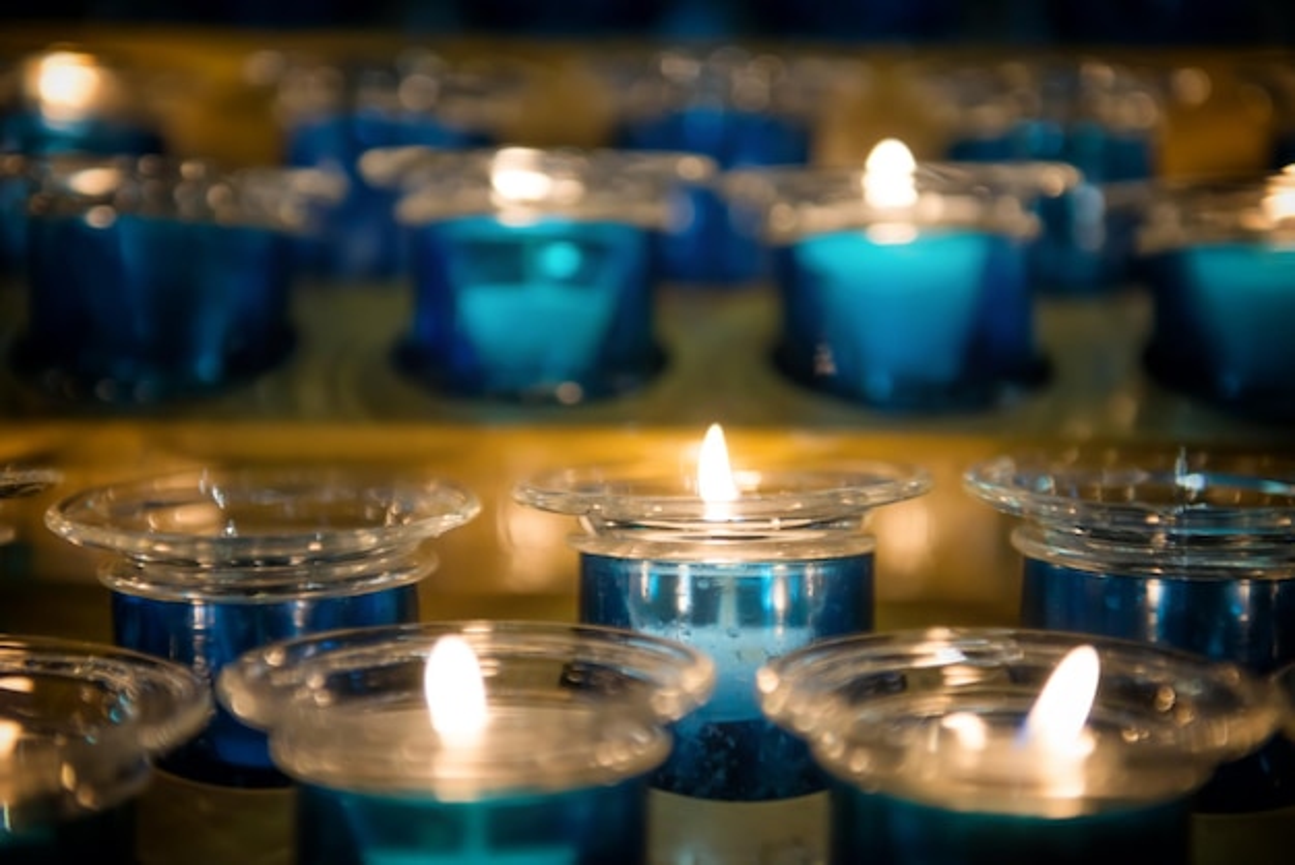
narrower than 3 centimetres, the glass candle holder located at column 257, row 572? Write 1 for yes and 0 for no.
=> 0
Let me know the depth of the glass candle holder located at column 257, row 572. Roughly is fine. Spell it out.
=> thirty-eight centimetres
